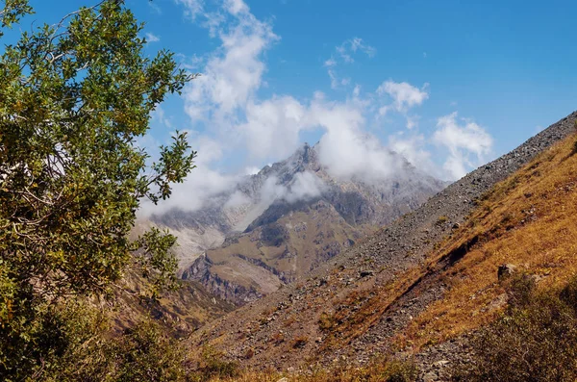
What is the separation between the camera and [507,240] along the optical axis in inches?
1106

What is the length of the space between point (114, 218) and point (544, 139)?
2858 inches

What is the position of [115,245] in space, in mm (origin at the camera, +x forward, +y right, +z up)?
(8531, -4649, -1476)

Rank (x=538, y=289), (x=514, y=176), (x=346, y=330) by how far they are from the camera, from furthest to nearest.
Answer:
(x=514, y=176), (x=346, y=330), (x=538, y=289)

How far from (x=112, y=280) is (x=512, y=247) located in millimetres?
29210

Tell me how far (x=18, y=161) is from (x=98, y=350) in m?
11.0

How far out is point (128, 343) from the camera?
2014 cm

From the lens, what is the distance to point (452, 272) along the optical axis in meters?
29.4

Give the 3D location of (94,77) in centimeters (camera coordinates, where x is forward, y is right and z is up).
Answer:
(942, -576, 338)

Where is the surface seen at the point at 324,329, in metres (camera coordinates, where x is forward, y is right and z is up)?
(36.25, 4.13, -15.85)

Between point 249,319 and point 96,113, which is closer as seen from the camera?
point 96,113

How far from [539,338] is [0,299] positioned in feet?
51.0

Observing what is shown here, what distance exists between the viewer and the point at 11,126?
7.47 m

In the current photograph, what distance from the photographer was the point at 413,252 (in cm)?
4556

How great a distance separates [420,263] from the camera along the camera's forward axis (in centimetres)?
4019

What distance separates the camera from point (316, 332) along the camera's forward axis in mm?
36500

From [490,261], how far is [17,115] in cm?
3122

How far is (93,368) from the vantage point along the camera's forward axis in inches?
562

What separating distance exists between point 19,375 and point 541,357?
1667 cm

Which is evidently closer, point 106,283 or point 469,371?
point 106,283

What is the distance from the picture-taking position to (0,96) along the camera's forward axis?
7082 millimetres

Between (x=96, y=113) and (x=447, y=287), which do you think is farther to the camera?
(x=447, y=287)

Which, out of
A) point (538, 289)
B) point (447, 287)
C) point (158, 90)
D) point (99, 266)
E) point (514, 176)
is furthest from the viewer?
point (514, 176)
